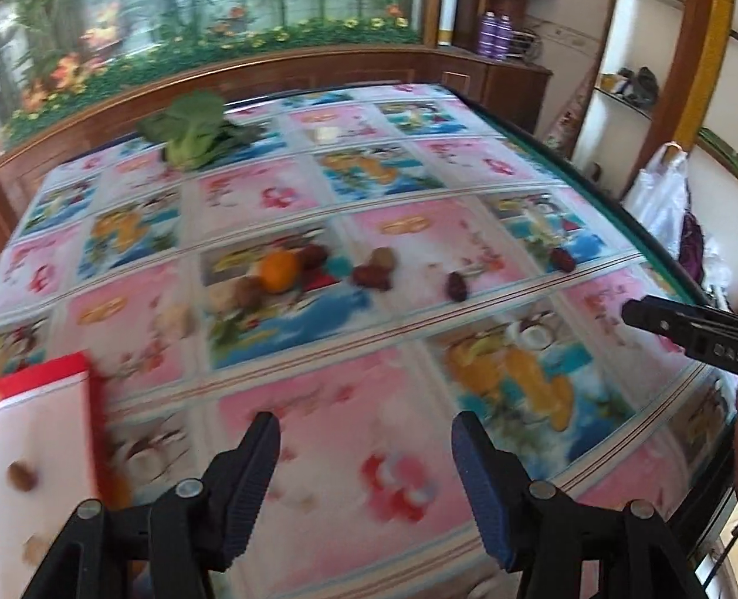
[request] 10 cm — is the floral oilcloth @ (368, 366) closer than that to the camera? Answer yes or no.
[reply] No.
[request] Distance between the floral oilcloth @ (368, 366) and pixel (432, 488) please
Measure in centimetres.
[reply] My estimate is 9 cm.
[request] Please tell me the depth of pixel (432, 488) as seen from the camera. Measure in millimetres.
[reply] 179 mm from the camera.
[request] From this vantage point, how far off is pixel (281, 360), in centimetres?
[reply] The camera is 23 cm from pixel (281, 360).
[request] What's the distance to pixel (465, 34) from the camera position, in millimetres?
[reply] Depth: 1265 mm.
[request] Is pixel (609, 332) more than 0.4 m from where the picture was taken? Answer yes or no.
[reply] No.
